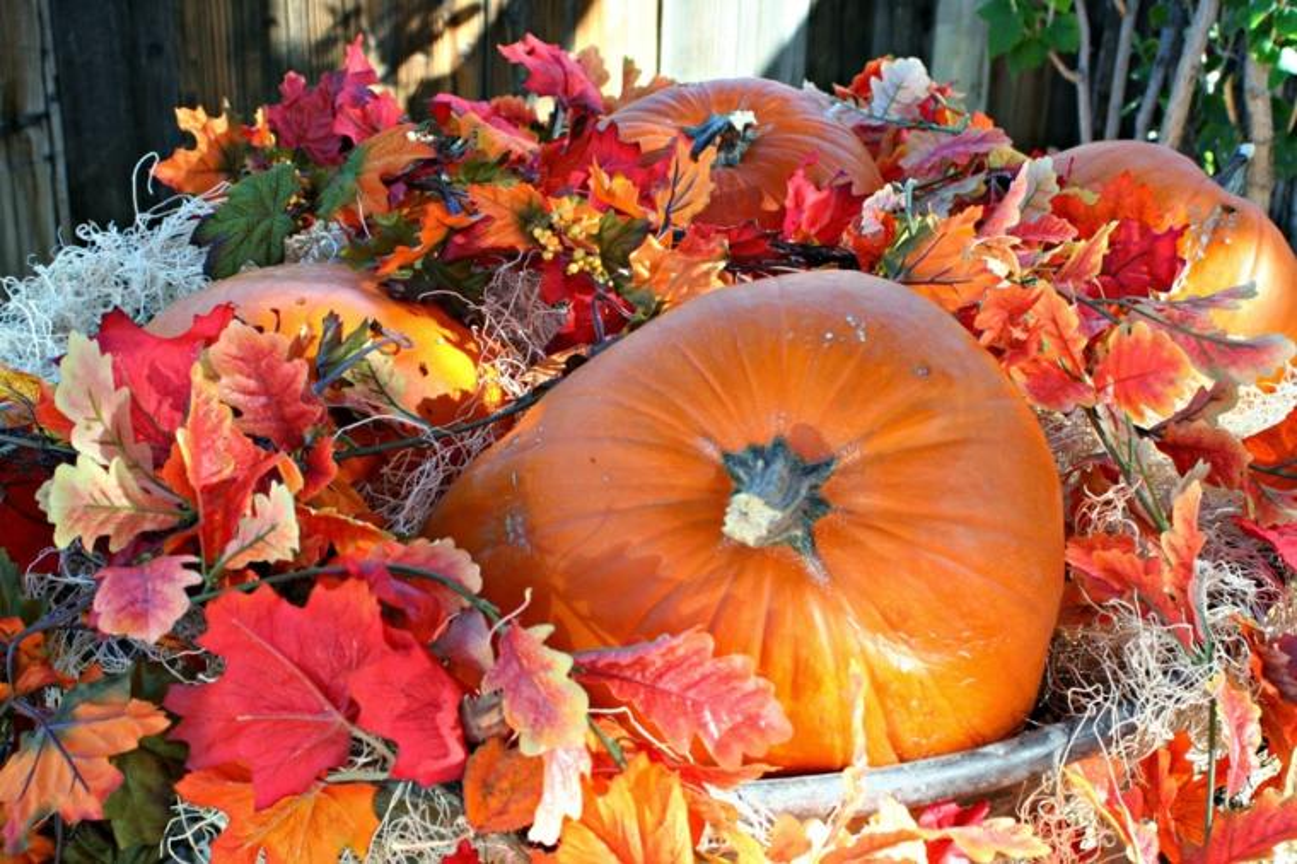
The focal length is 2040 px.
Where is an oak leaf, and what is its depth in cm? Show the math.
Position in the image: (692, 694)
Endpoints: (577, 653), (790, 735)
Size in pixels = √((790 - 577)² + (735 - 653)²) = 228 px
Real size ≈ 10.2 cm
Distance from the camera = focal length × real size / size in pixels = 2040 × 10.2 / 228 = 91.3 cm
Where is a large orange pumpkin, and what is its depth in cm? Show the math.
Position in the image: (794, 513)
Endpoints: (502, 441), (1060, 579)
Size in pixels = √((1060 - 502)² + (579 - 441)²) = 575 px
Real size ≈ 29.1 cm
Distance from the camera = focal length × real size / size in pixels = 2040 × 29.1 / 575 = 103.2 cm
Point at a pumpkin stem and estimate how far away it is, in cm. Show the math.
Position in the image: (775, 497)
Endpoints: (765, 444), (784, 542)
Size in pixels = √((784 - 765)² + (542 - 444)²) = 100 px
Real size ≈ 4.9 cm
Distance from the camera = focal length × real size / size in pixels = 2040 × 4.9 / 100 = 100.0 cm
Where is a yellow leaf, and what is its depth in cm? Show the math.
Position in the image: (103, 504)
Endpoints: (38, 496), (181, 514)
Size in pixels = √((181 - 38)² + (514 - 496)²) = 144 px
Real size ≈ 6.5 cm
Distance from the camera = focal length × real size / size in pixels = 2040 × 6.5 / 144 = 92.1 cm
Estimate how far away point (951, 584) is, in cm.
101.9
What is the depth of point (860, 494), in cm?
102.7
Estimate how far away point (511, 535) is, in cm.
104.3
